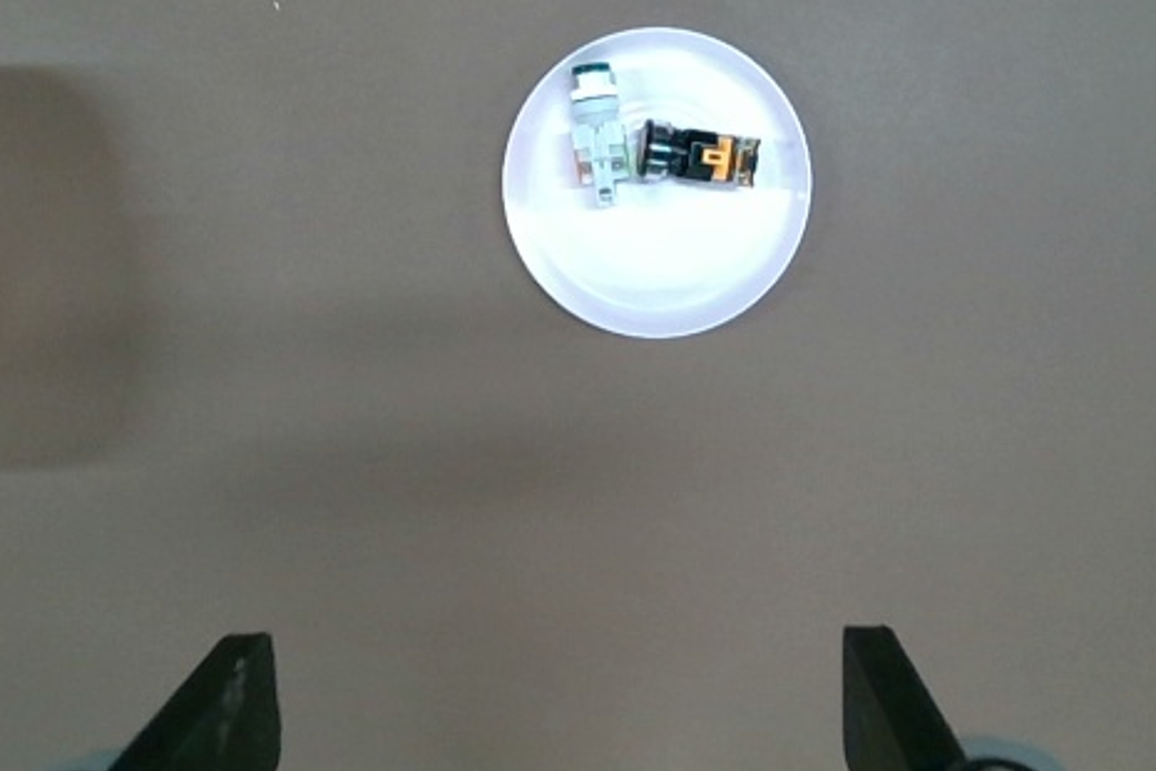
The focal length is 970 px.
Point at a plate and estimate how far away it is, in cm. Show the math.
Location: (679, 257)
Edges: (657, 28), (657, 337)
Size in pixels = 337 - 28 = 309 px
True size ≈ 18.4 cm
Distance from the camera = focal length × true size / size in pixels = 970 × 18.4 / 309 = 57.8 cm
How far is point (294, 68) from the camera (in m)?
0.591
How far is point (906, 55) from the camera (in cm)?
57.6
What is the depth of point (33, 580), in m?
0.635
